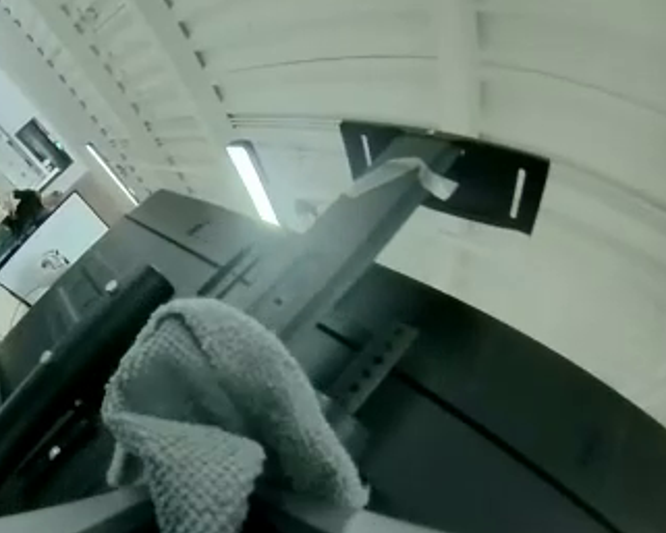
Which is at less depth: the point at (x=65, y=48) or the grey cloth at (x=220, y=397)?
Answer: grey cloth at (x=220, y=397)
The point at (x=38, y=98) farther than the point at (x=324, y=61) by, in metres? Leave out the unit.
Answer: 1.31
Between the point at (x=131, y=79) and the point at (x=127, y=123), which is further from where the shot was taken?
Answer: point at (x=127, y=123)
